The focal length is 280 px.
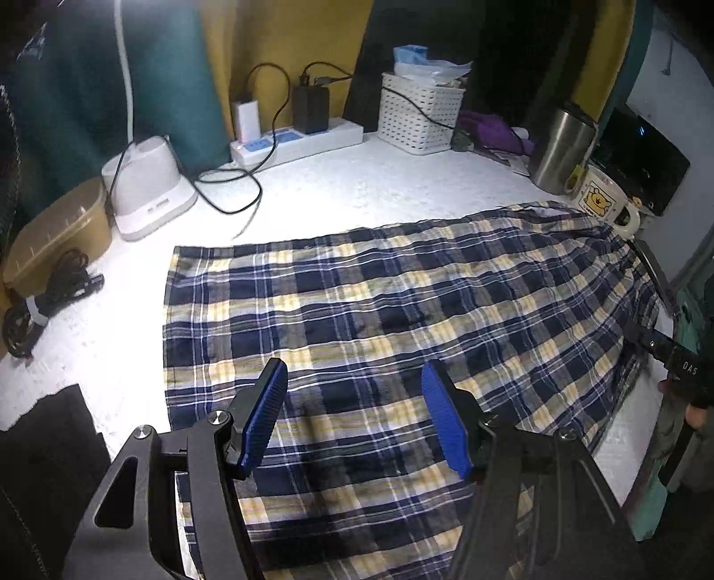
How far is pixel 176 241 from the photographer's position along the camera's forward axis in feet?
0.724

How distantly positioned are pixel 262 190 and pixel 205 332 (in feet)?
0.606

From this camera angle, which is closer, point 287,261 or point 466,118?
point 287,261

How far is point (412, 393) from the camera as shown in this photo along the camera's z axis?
5.86 inches

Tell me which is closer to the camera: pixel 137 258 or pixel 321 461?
pixel 321 461

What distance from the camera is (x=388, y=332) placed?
0.172m

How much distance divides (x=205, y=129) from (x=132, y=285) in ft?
0.651

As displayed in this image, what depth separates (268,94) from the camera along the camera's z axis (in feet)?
0.922

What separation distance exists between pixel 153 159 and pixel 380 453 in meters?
0.339

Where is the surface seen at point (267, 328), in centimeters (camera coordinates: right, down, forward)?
(-5.5, 2.2, 16.6)

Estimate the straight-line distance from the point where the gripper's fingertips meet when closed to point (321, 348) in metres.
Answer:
0.037

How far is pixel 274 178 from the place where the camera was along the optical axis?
296mm

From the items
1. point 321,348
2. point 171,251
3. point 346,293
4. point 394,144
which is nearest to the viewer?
point 321,348

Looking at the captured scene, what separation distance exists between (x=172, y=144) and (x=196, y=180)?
0.062m

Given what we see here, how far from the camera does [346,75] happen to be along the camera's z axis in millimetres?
302

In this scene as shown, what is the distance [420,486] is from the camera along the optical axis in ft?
0.383

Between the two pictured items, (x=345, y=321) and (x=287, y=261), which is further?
(x=287, y=261)

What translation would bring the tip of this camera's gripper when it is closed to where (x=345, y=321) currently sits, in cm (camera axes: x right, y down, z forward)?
(-0.6, -1.7, 4.3)

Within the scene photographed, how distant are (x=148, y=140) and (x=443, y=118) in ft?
1.303

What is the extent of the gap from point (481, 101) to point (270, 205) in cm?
53.3

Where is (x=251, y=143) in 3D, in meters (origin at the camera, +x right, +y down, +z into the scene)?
(-0.135, -0.197, 0.302)

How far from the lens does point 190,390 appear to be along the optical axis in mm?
137

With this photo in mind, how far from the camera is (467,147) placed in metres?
0.394

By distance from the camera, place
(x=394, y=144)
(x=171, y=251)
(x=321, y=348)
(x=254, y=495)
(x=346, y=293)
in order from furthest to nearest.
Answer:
1. (x=394, y=144)
2. (x=171, y=251)
3. (x=346, y=293)
4. (x=321, y=348)
5. (x=254, y=495)

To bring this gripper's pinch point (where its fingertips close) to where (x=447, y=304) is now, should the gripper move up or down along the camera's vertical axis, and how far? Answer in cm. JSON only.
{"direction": "up", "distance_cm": 2.8}

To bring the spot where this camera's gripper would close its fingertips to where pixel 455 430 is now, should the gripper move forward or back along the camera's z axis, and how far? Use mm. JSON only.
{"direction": "back", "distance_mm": 55}

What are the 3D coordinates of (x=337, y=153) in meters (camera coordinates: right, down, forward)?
(-0.024, -0.195, 0.345)
